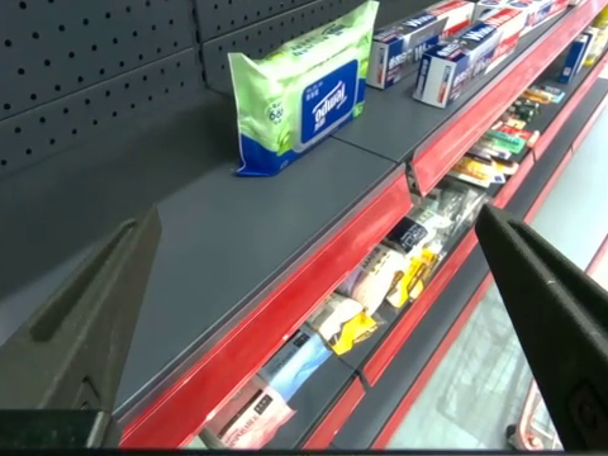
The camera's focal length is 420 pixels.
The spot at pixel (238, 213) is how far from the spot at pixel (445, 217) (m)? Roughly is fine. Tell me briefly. 0.60 meters
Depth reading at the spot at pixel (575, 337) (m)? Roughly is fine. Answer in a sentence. The spot at pixel (575, 337) sits about 0.09 meters away.
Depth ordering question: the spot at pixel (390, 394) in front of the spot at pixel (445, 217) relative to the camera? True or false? False
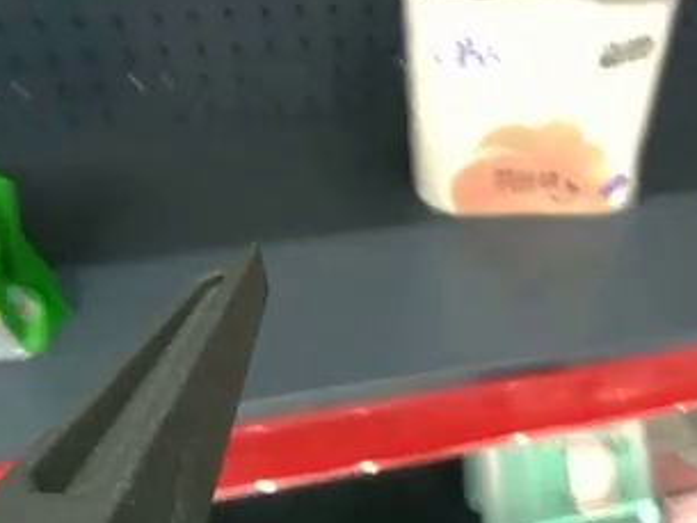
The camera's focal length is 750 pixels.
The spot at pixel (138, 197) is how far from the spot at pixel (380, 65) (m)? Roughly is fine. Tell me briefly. 0.21 meters
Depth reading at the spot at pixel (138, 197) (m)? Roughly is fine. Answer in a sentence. The spot at pixel (138, 197) sits about 0.58 meters away.
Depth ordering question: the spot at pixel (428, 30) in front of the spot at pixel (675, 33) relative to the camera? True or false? True
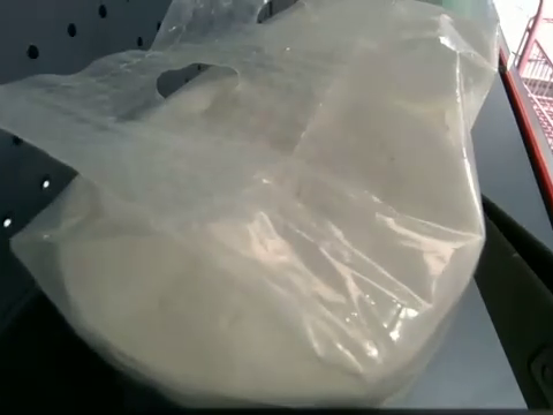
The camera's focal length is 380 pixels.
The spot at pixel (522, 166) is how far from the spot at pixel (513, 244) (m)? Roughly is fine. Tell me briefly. 0.27 meters
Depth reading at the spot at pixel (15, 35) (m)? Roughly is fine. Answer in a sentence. The spot at pixel (15, 35) sits about 0.17 meters away.
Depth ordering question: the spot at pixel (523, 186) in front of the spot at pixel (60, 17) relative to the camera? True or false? False
